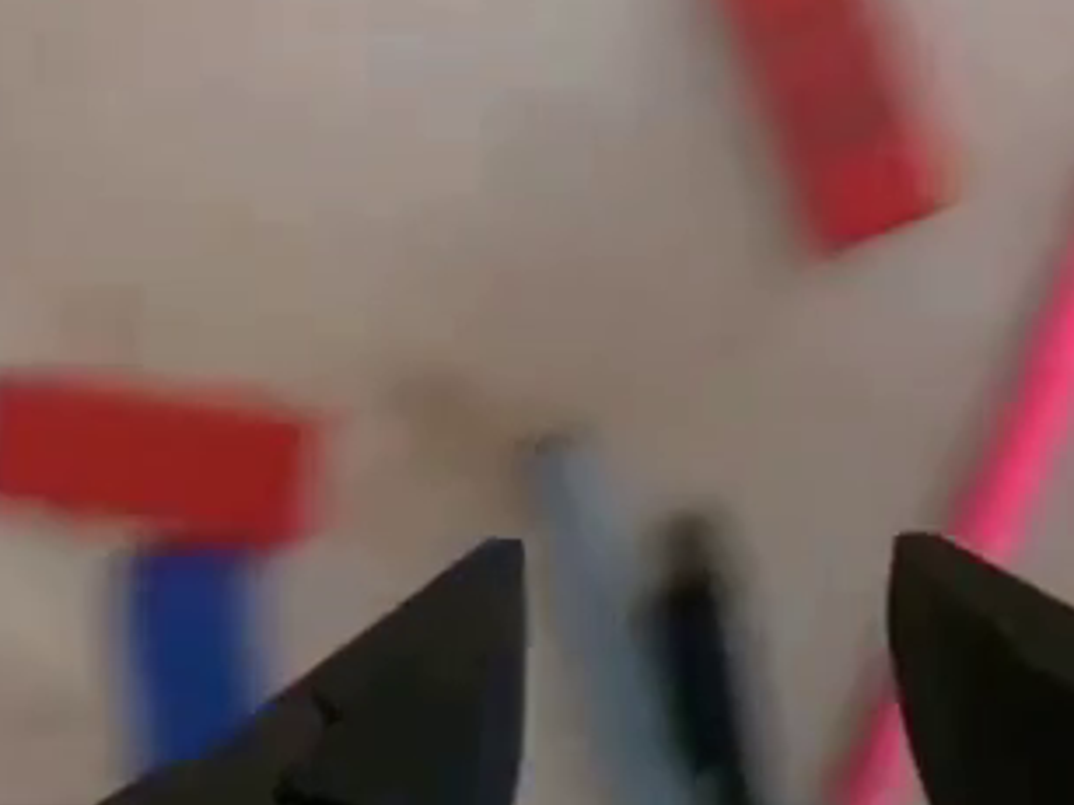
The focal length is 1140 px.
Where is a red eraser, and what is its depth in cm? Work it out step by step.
Pixel: (827, 47)
Endpoints: (747, 85), (898, 29)
Size in pixels = √((898 - 747)² + (85 - 29)²) = 161 px
Physical size ≈ 2.2 cm
Distance = focal length × physical size / size in pixels = 1140 × 2.2 / 161 = 15.6 cm
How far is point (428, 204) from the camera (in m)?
0.164
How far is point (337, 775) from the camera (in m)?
0.061
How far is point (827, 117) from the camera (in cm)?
15.9
